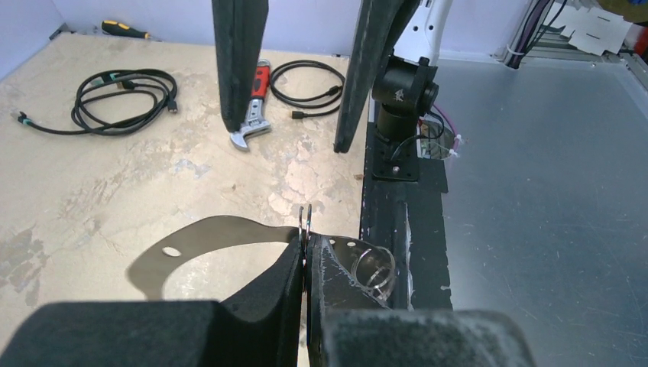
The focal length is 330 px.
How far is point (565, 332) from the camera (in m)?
0.364
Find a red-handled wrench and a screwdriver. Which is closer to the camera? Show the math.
Red-handled wrench: pixel (255, 126), depth ≈ 54.6 cm
Screwdriver: pixel (115, 28), depth ≈ 75.9 cm
Compare the depths: 54.6 < 75.9
Answer: red-handled wrench
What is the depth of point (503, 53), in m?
0.700
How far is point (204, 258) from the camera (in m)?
0.448
